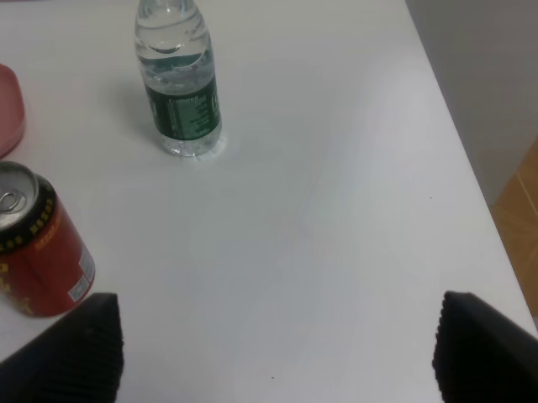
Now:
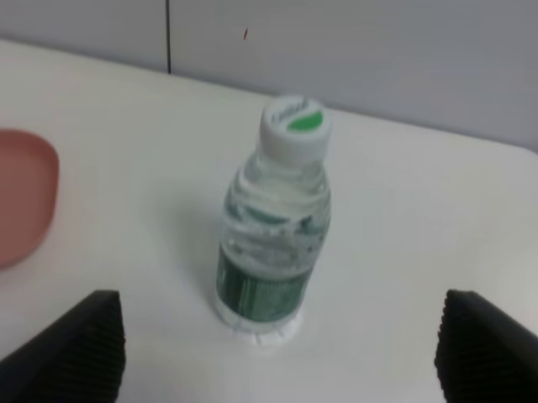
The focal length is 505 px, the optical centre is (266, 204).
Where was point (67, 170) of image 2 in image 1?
[22, 85]
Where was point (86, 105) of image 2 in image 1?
[22, 37]
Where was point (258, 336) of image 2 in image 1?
[198, 156]
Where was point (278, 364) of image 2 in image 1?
[215, 170]
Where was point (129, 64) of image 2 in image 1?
out of view
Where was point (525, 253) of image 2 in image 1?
[390, 61]
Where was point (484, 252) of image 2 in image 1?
[359, 67]
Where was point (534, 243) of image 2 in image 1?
[397, 53]
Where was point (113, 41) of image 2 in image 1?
out of view
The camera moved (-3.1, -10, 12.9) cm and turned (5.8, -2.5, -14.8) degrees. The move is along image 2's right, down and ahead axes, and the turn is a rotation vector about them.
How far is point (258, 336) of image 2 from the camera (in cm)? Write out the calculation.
Same point in image 1: (198, 156)
Lens distortion: small
With the camera's turn undone = (198, 156) rotated by (-5.8, 2.5, 14.8) degrees = (228, 194)
Shift in y = 194 - 336 = -142 px
Pixels from centre = 194 - 204 = -10 px
Depth = (focal length * move down - pixels from centre * move ahead) / shift = (505 * (-10) - (-10) * 12.9) / (-142) = (-5050 - (-129)) / (-142) = -4921 / (-142) = 34.7 cm
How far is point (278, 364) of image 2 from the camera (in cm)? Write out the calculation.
Same point in image 1: (215, 170)
Lens distortion: small
With the camera's turn undone = (215, 170) rotated by (-5.8, 2.5, 14.8) degrees = (241, 212)
Shift in y = 212 - 364 = -152 px
Pixels from centre = 212 - 204 = 8 px
Depth = (focal length * move down - pixels from centre * move ahead) / shift = (505 * (-10) - 8 * 12.9) / (-152) = (-5050 - 103.2) / (-152) = -5153.2 / (-152) = 33.9 cm
